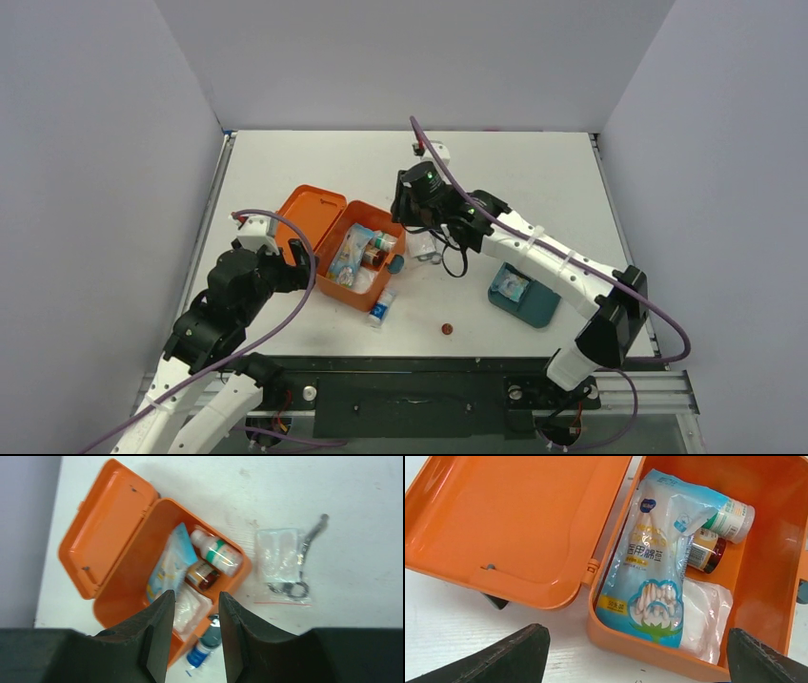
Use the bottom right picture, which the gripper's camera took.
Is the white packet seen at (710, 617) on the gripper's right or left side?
The white packet seen at (710, 617)? right.

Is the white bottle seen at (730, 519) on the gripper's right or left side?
The white bottle seen at (730, 519)? right.

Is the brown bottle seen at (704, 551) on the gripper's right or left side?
The brown bottle seen at (704, 551)? right.

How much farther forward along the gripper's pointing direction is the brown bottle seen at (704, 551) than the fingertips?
18.7 centimeters ahead.

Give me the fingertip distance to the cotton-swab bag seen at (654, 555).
It measures 20.5 centimeters.

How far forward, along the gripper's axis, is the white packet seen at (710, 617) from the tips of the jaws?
That'd be 13.9 centimeters.

